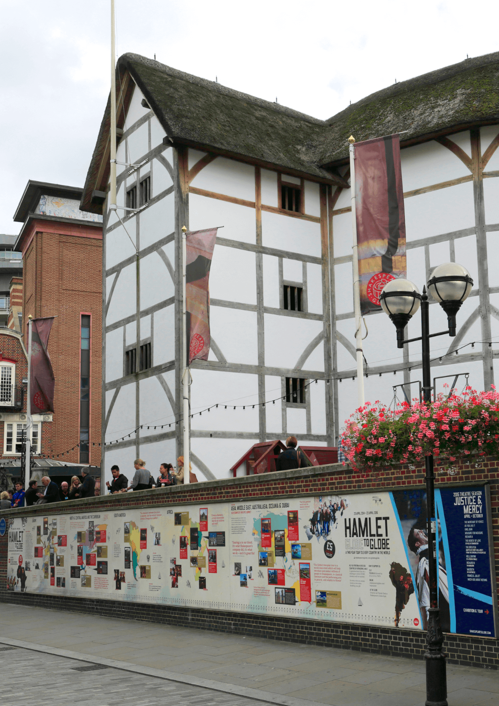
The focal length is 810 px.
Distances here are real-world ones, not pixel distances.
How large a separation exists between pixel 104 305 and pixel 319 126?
986 centimetres

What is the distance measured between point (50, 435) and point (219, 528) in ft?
112

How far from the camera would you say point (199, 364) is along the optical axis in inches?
843

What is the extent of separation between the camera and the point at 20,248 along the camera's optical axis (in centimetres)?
5341

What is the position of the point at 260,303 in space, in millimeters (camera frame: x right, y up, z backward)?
(303, 1422, -23047)

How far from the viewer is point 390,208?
14.9 metres

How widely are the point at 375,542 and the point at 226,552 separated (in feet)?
10.4

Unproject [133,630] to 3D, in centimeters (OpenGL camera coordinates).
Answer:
(-192, -459, -1329)

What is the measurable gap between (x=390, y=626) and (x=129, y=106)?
20334 millimetres

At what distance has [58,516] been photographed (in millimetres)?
17172

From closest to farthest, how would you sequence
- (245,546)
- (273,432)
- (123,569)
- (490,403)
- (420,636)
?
(490,403)
(420,636)
(245,546)
(123,569)
(273,432)

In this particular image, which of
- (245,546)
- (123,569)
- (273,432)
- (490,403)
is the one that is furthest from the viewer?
(273,432)

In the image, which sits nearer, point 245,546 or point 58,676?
point 58,676

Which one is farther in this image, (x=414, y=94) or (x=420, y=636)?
(x=414, y=94)

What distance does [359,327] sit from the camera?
48.8 feet

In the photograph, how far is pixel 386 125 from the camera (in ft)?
79.8

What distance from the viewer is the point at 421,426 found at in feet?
25.4

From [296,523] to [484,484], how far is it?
129 inches

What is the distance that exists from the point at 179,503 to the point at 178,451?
7532 mm

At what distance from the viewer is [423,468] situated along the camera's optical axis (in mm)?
9555

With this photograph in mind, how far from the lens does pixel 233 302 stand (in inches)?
886

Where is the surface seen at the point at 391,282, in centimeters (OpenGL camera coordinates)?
(153, 76, -867)
